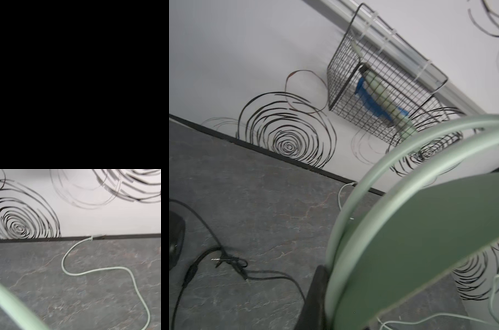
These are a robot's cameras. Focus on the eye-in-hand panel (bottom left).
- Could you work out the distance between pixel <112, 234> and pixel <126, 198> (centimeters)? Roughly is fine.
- approximately 14 centimeters
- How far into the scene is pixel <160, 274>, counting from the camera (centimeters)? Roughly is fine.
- approximately 42 centimeters
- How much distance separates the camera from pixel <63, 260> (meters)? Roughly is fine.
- approximately 0.54 meters
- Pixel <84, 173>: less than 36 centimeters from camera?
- no
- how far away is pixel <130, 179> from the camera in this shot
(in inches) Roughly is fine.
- approximately 18 inches
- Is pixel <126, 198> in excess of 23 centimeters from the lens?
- yes
